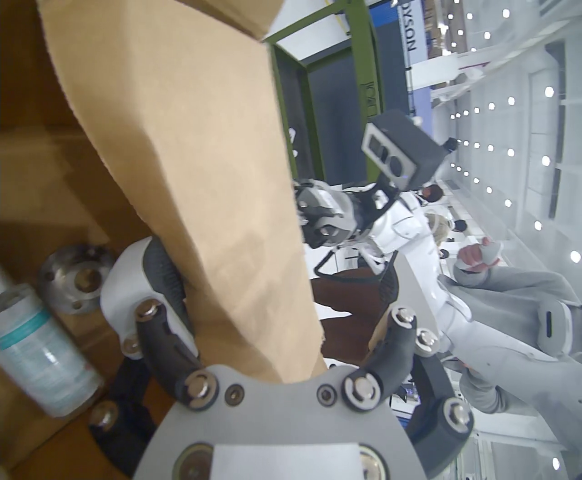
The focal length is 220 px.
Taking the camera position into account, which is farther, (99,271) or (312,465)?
(99,271)

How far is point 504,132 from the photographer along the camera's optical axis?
3.986 metres

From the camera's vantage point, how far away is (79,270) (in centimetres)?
14.5

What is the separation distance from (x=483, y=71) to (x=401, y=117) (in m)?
5.842

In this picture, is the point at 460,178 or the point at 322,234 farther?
the point at 460,178

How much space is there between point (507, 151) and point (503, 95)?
1.070m

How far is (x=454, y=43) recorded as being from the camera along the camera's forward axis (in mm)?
3882

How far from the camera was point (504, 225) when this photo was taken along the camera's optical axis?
13.886 feet

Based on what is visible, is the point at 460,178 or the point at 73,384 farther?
the point at 460,178

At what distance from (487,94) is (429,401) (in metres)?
6.814

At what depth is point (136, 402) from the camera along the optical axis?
69mm

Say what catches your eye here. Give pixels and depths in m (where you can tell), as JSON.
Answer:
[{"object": "teal-banded bottle", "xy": [41, 350]}, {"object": "round metal flange", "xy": [75, 277], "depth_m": 0.142}]

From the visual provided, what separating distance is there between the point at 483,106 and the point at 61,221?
7.049m

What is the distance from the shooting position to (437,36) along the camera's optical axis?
12.152 ft

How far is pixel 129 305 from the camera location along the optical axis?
80mm

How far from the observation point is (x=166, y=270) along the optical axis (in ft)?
0.330

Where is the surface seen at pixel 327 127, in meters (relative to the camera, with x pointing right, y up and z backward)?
(0.219, 0.561, -1.046)

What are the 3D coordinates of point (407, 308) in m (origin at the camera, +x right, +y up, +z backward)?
(0.049, -0.026, -0.083)
